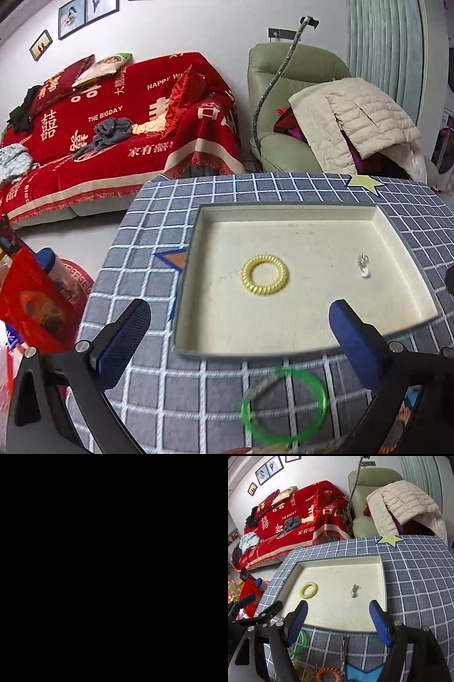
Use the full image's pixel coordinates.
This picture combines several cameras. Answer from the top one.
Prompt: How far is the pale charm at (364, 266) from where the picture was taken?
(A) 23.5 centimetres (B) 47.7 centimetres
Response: (A)

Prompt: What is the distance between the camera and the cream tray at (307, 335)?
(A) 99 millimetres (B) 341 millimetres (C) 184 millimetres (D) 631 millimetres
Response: (C)

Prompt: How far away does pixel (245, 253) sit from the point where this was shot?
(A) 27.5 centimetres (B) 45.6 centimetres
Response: (A)

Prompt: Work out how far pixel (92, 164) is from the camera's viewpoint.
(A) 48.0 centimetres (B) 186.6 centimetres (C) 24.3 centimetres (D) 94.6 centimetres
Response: (D)

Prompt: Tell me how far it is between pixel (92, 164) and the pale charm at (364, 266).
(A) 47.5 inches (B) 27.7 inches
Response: (A)

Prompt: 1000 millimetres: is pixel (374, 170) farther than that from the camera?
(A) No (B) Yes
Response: (A)

